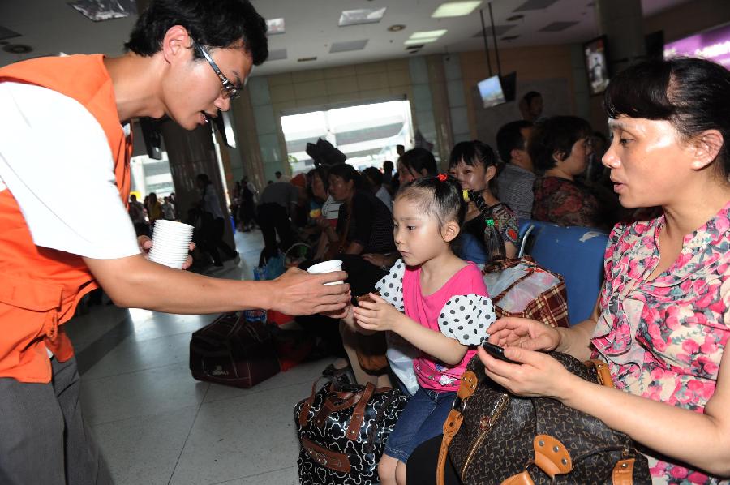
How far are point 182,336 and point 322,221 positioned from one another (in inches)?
79.5

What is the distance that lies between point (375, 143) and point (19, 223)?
57.2 ft

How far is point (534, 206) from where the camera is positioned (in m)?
3.30

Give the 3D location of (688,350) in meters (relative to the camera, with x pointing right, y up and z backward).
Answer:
(0.78, -0.26, -1.14)

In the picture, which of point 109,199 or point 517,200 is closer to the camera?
point 109,199

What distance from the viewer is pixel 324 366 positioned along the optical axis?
12.2 feet

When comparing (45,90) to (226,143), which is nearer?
(45,90)

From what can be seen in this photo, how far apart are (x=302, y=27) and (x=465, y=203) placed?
34.0 feet

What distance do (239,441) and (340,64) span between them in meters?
15.1

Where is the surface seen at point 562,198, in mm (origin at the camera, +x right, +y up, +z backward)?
(1253, 280, -3021)

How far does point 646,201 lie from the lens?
49.9 inches

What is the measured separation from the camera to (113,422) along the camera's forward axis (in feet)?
11.0

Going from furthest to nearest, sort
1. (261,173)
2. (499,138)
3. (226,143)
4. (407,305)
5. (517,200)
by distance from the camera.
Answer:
1. (261,173)
2. (226,143)
3. (499,138)
4. (517,200)
5. (407,305)

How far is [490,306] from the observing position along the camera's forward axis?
69.1 inches

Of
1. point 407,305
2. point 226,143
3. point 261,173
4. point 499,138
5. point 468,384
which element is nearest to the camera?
point 468,384

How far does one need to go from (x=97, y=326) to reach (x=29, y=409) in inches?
227

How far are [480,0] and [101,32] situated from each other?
27.2 ft

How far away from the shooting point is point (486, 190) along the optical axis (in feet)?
10.2

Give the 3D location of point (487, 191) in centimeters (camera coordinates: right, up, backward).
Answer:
(80, 33, -311)

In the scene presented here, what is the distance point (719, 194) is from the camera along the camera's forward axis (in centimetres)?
122

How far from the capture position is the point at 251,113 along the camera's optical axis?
15.7m

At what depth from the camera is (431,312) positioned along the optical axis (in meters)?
1.88

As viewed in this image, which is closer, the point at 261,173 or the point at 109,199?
the point at 109,199
